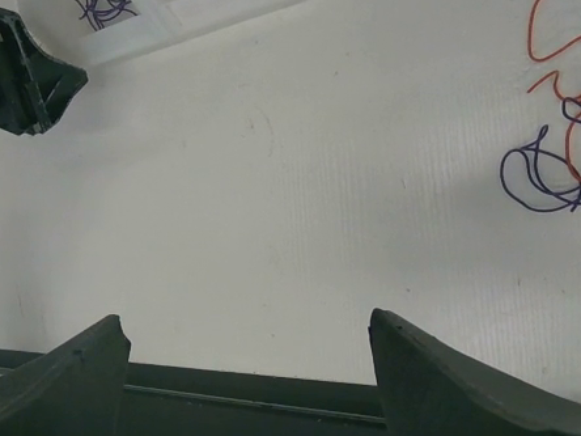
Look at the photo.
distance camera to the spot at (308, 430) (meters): 0.459
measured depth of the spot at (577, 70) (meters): 0.343
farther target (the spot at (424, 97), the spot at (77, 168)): spot at (77, 168)
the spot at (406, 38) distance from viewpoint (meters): 0.387
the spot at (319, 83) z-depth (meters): 0.420
